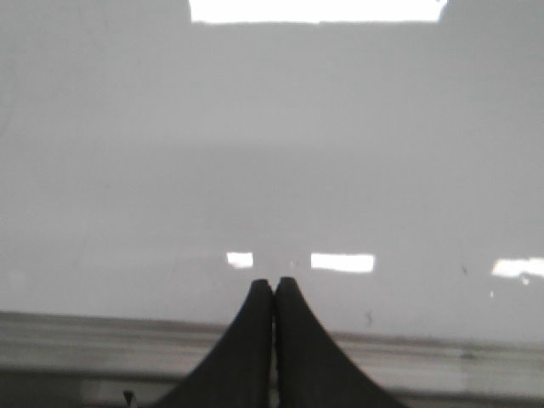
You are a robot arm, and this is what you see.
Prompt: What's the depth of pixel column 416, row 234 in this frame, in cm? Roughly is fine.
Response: Approx. 16 centimetres.

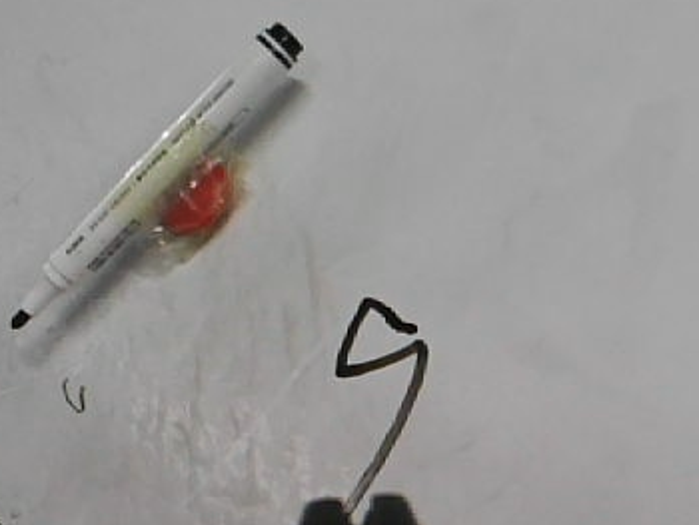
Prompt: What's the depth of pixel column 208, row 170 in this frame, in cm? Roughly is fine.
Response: Approx. 34 centimetres.

